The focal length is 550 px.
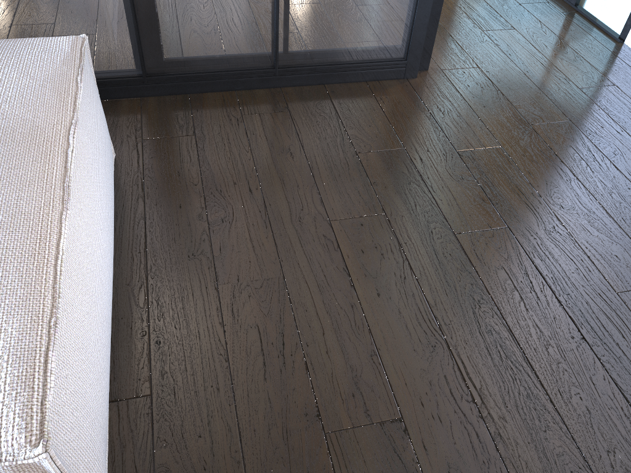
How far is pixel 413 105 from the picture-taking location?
1799 millimetres

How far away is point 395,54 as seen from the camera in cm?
185

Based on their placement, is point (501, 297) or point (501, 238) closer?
point (501, 297)

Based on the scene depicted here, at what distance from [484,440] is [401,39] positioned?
1.32m

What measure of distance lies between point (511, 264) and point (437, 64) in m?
0.98

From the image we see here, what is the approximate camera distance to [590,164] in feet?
5.33

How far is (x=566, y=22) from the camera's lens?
234 centimetres

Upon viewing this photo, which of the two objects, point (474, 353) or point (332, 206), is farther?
point (332, 206)

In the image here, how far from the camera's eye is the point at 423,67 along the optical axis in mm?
1956

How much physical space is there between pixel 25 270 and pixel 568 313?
108cm

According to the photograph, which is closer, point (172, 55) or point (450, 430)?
point (450, 430)

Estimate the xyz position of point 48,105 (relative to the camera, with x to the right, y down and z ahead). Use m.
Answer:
(-0.51, -0.26, 1.04)

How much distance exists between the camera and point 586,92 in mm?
1928

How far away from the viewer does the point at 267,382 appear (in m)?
1.06

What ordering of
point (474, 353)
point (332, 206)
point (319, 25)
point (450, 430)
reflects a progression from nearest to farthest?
point (450, 430) < point (474, 353) < point (332, 206) < point (319, 25)

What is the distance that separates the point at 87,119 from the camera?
1.12 m

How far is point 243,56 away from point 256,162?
0.42m

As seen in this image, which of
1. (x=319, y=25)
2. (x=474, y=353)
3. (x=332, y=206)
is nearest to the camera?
(x=474, y=353)

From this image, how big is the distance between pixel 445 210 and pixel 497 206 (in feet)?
0.49

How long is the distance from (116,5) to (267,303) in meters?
0.98

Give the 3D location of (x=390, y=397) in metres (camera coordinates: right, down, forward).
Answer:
(0.15, 0.30, 1.05)

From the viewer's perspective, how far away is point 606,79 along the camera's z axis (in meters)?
2.00

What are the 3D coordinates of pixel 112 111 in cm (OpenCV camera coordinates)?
(-62, -39, 167)
